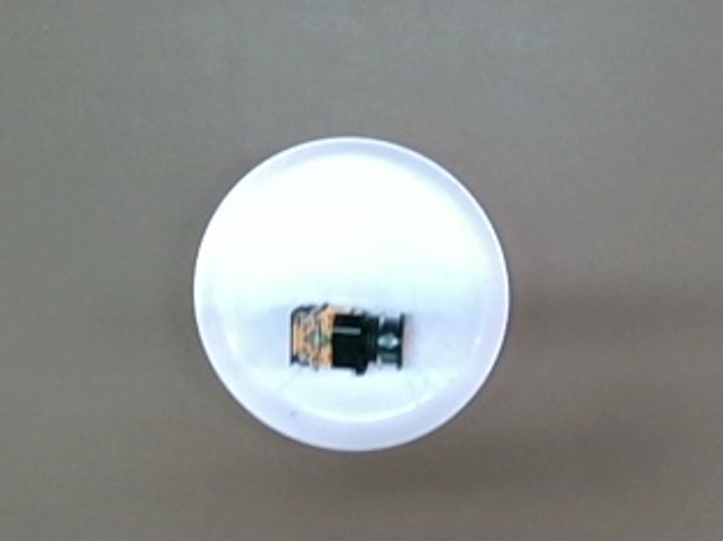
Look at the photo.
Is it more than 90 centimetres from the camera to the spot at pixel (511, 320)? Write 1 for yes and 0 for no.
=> 0
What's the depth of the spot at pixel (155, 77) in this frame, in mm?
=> Roughly 546 millimetres.
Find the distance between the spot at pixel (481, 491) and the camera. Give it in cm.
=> Roughly 55.4 centimetres.
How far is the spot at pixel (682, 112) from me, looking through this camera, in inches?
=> Roughly 20.5 inches.
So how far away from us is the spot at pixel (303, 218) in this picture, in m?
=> Roughly 0.545 metres.
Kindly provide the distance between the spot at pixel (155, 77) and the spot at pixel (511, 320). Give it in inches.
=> Roughly 9.9 inches.
